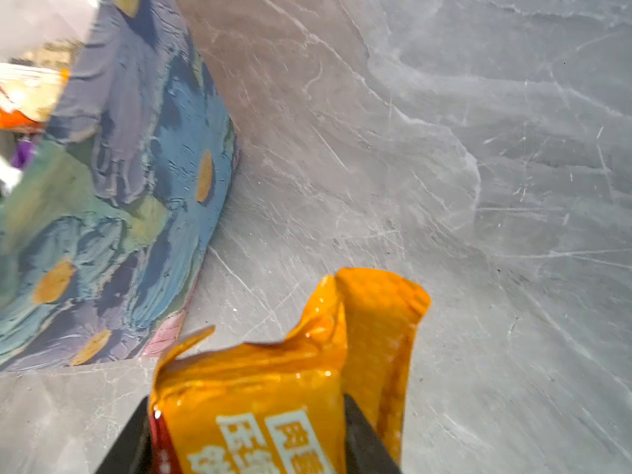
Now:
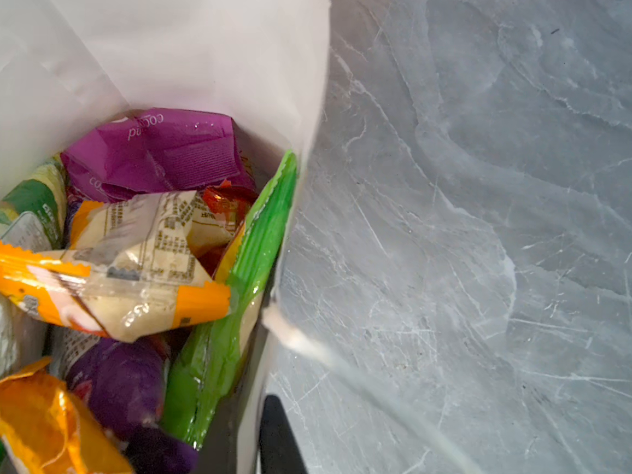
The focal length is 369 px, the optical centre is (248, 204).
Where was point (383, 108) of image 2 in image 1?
[336, 51]
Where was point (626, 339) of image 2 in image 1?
[608, 210]
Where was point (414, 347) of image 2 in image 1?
[381, 248]
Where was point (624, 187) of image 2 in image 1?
[586, 68]
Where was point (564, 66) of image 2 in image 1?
out of view
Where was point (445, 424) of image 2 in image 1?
hidden
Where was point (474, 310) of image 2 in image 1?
[439, 206]
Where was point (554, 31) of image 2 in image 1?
out of view
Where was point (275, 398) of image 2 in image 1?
on the gripper
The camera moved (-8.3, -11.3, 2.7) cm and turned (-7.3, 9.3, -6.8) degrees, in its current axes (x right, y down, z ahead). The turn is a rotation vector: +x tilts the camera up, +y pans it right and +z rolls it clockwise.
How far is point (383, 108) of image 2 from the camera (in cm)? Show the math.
Match in image 1: (336, 51)
Lens distortion: small, but non-square pixels can throw off triangulation
Depth by eye ≈ 37.7 cm
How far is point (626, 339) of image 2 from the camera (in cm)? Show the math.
Match in image 1: (608, 210)
Lens distortion: small, but non-square pixels can throw off triangulation
Depth by eye ≈ 31.4 cm
